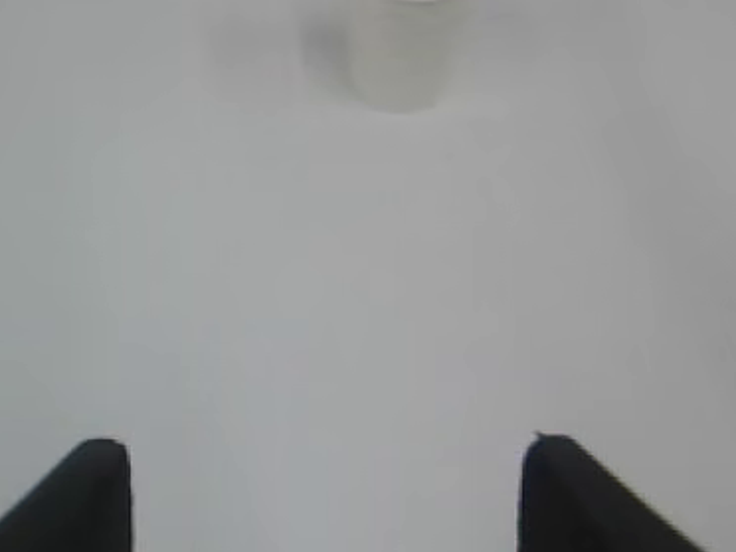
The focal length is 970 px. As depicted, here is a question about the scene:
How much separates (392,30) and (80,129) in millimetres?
161

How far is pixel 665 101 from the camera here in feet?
1.692

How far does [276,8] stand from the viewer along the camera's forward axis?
54.0 cm

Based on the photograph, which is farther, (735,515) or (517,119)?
(517,119)

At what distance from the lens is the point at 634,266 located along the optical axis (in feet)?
1.467

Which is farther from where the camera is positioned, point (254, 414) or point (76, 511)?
point (254, 414)

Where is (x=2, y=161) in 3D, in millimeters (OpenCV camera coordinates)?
(-176, -55, 459)

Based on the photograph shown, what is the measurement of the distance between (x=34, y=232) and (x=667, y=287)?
11.22 inches

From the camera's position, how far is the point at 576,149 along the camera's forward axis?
1.608 ft

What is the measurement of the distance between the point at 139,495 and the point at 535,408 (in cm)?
16.0

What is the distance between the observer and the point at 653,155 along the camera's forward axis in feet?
1.613

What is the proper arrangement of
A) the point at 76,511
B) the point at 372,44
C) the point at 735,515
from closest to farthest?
the point at 76,511, the point at 735,515, the point at 372,44

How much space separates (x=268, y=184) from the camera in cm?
46.3

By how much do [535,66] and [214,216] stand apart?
19.9cm

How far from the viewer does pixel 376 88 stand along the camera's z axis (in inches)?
19.37

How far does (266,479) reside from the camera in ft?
1.223

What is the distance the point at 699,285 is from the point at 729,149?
0.302 feet

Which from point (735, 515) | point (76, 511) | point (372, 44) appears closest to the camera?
point (76, 511)

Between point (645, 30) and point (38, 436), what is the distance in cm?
38.7

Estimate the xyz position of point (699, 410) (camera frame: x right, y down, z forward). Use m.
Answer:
(0.133, 0.054, 0.405)

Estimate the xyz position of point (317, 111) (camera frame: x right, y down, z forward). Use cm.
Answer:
(-2.6, -8.5, 49.7)

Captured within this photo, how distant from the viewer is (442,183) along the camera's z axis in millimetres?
472
